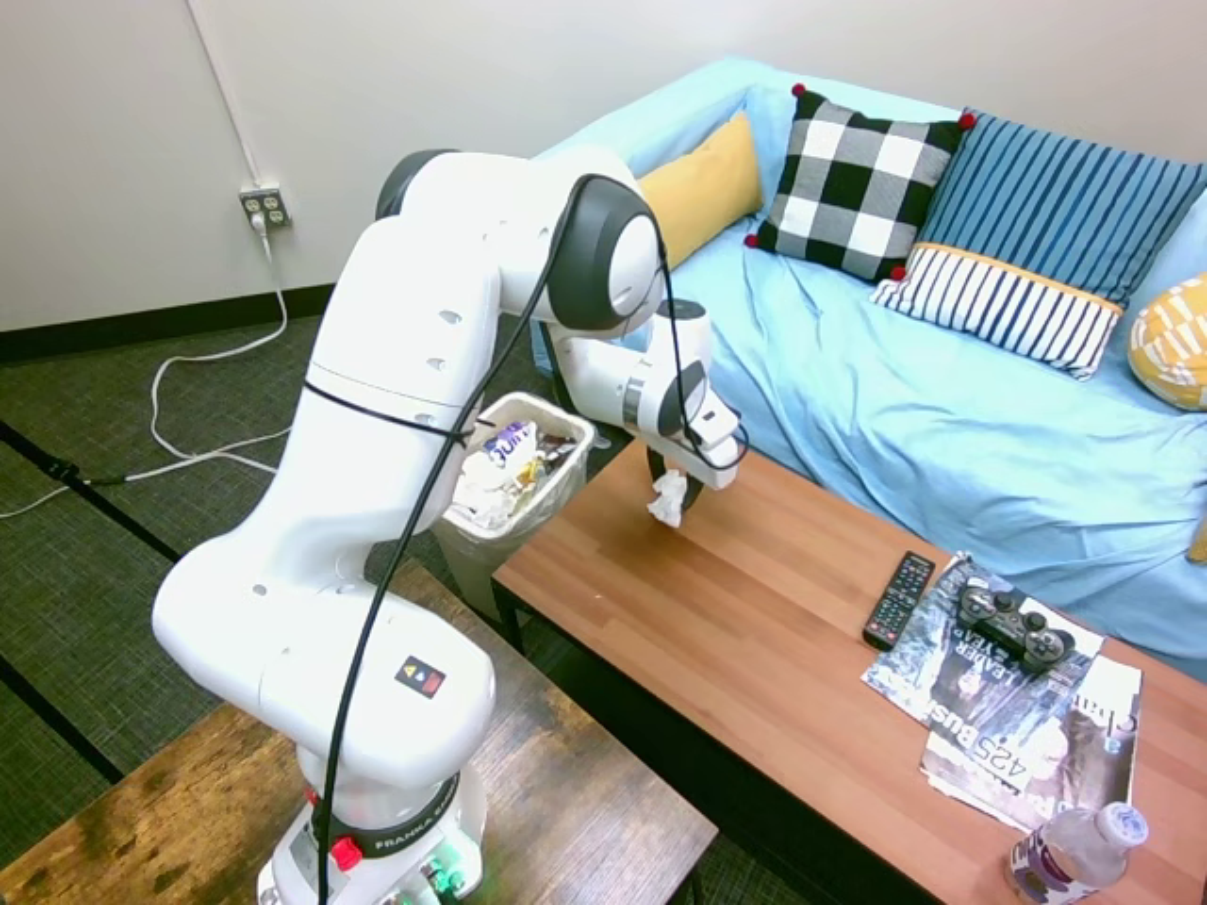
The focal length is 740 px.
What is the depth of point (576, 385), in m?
0.900
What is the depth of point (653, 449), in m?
1.122
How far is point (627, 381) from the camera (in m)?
0.885
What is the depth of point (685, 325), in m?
0.901
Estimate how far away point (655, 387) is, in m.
0.873
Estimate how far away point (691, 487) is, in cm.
109.2
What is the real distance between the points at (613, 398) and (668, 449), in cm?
20.9
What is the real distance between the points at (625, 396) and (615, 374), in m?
0.030
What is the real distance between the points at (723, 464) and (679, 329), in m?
0.209
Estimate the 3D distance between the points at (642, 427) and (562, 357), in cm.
13.4
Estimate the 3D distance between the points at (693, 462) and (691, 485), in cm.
5.7
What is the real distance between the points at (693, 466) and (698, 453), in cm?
2.9
